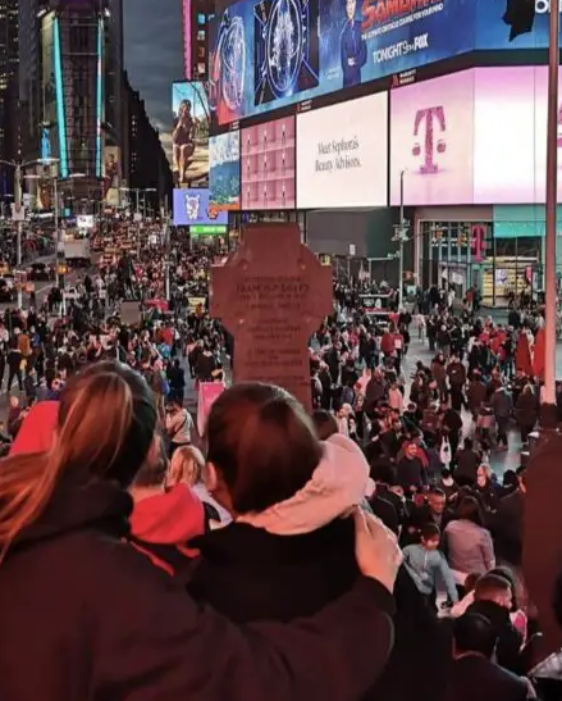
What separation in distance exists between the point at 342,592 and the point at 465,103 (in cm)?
4673

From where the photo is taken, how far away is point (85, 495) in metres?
2.08

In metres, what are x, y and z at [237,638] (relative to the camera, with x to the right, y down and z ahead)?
(-0.09, 0.54, 1.94)

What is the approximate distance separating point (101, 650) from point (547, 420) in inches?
274

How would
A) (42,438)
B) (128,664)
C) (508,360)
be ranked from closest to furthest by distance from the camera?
(128,664), (42,438), (508,360)

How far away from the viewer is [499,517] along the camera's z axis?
8.76 metres

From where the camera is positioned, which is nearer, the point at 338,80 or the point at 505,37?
the point at 505,37

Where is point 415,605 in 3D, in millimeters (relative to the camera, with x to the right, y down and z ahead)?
(282, 537, 2235)

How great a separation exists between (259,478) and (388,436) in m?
11.5

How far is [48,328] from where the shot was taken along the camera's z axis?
2958 cm

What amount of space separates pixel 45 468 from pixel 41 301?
48461 mm

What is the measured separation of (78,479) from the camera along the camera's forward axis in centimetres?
213

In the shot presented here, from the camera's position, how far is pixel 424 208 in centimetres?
5377

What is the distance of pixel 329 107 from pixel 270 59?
1303 centimetres

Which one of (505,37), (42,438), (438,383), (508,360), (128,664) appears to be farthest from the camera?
(505,37)

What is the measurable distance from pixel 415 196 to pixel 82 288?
18.0 m

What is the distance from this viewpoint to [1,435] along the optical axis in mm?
15021

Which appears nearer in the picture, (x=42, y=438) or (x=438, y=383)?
(x=42, y=438)

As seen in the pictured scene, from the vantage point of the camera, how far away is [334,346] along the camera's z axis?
2373 centimetres

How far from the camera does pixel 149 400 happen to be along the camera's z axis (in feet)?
7.88

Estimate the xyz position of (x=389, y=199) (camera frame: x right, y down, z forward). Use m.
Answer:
(6.04, -8.43, 55.40)

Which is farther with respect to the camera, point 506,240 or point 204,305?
point 506,240

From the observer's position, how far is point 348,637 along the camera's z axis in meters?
2.02
